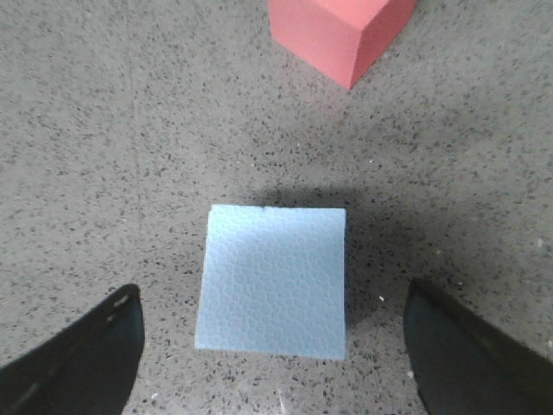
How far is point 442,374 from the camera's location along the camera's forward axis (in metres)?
0.095

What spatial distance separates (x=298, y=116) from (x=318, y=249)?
0.352 feet

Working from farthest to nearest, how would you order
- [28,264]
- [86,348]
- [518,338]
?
[28,264]
[518,338]
[86,348]

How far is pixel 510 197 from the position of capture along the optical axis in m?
0.238

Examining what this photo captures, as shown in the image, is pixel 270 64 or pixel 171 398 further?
pixel 270 64

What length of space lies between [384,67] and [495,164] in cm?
8.6

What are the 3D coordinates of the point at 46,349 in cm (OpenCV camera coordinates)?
(-4.3, 2.9, 8.2)

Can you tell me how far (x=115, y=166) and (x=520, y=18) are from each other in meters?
0.265

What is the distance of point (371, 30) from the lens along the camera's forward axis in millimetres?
215

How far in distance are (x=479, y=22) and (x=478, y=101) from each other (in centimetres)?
5.4

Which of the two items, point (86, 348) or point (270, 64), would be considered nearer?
point (86, 348)

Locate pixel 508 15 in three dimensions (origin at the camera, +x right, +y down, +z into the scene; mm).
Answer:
(146, -113, 266)

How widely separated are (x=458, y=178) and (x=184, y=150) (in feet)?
0.526

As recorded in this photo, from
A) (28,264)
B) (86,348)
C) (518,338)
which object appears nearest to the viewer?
(86,348)

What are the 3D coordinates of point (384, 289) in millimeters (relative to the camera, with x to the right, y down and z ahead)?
(59, 49, 230)

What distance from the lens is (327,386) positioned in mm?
220

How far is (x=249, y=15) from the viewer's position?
0.278 metres

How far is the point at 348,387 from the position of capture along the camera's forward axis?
219 mm

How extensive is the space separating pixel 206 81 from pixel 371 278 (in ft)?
0.508

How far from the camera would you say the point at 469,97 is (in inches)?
10.01

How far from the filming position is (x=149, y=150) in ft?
0.847

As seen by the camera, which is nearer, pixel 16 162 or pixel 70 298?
pixel 70 298

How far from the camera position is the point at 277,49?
0.270 metres
